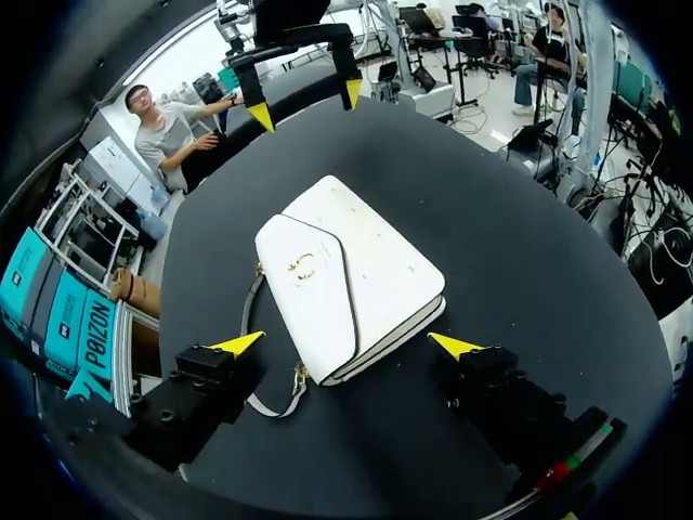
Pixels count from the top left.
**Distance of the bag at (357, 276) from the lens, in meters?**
0.185 meters

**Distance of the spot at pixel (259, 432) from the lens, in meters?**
0.189 meters

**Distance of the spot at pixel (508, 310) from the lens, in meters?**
0.175 meters

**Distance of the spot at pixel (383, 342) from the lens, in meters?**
0.161 meters

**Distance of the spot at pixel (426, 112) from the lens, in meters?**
1.490 meters

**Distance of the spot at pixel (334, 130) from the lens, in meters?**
0.456 meters

